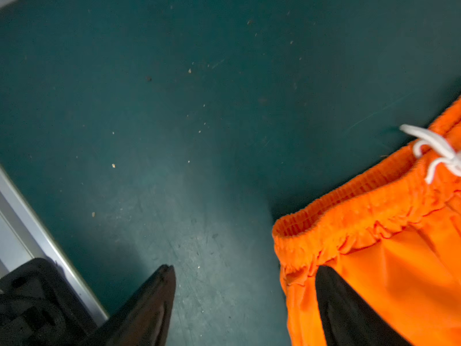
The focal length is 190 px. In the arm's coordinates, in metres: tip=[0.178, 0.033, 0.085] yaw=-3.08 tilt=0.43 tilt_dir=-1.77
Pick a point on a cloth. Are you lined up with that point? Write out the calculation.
Cloth: at (428, 254)
Where the gripper would land: (235, 224)
Gap right in the picture ≈ 0.163 m
Gap up in the picture ≈ -0.021 m
Picture right, in the arm's axes = (cos(yaw), sin(yaw)) = (cos(-3.08), sin(-3.08)) = (-0.998, -0.062)
Picture up, in the arm's axes = (-sin(yaw), cos(yaw)) = (0.062, -0.998)
Move = gap right * picture right + gap up * picture up = 0.163 * (-0.998, -0.062) + (-0.021) * (0.062, -0.998) = (-0.164, 0.011) m
Target = tip + move = (0.178, 0.033) + (-0.164, 0.011) = (0.014, 0.044) m
Distance to move = sqrt((-0.164)^2 + 0.011^2) = 0.164 m
Lined up (within 0.02 m)? 0.164 >= 0.02, so no
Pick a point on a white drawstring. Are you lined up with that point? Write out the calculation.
White drawstring: at (460, 162)
Where the gripper would land: (235, 224)
Gap right in the picture ≈ 0.203 m
Gap up in the picture ≈ 0.052 m
Picture right, in the arm's axes = (cos(yaw), sin(yaw)) = (cos(-3.08), sin(-3.08)) = (-0.998, -0.062)
Picture up, in the arm's axes = (-sin(yaw), cos(yaw)) = (0.062, -0.998)
Move = gap right * picture right + gap up * picture up = 0.203 * (-0.998, -0.062) + 0.052 * (0.062, -0.998) = (-0.199, -0.064) m
Target = tip + move = (0.178, 0.033) + (-0.199, -0.064) = (-0.021, -0.031) m
Distance to move = sqrt((-0.199)^2 + (-0.064)^2) = 0.209 m
Lined up (within 0.02 m)? 0.209 >= 0.02, so no
